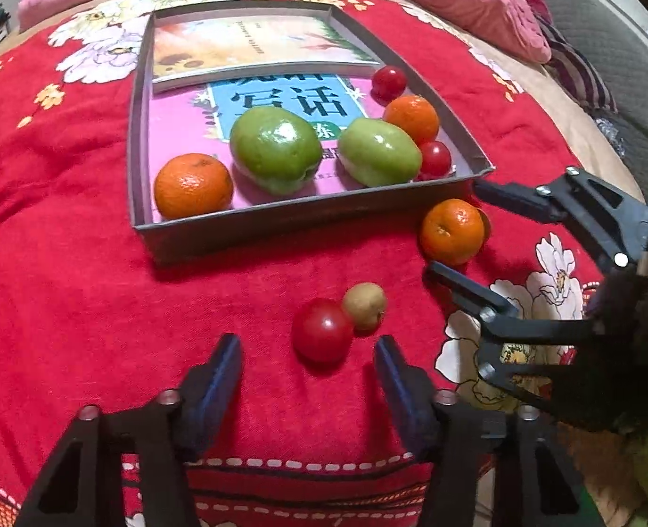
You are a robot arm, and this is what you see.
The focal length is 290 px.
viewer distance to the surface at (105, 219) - 13cm
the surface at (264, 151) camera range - 13cm
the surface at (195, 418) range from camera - 7cm
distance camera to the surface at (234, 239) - 13cm
